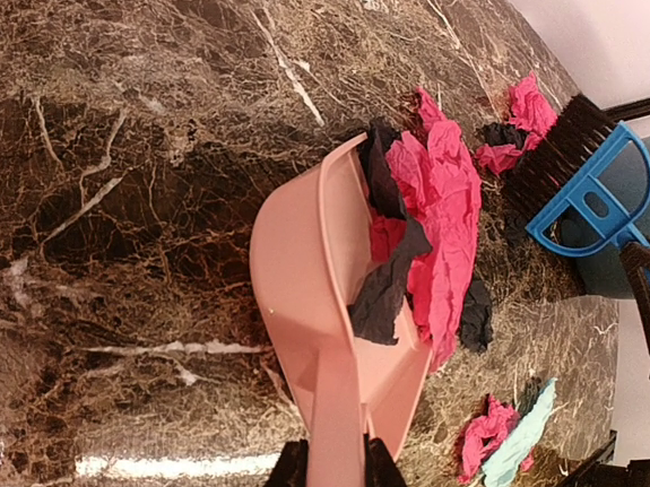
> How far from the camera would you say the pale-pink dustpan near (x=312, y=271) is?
Seen from the camera, the pale-pink dustpan near (x=312, y=271) lies at a depth of 12.1 cm.
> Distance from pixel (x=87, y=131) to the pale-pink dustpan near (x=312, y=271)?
Straight-line distance, the pale-pink dustpan near (x=312, y=271) to pixel (x=87, y=131): 12.2 cm.
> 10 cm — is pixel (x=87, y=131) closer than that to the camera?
no
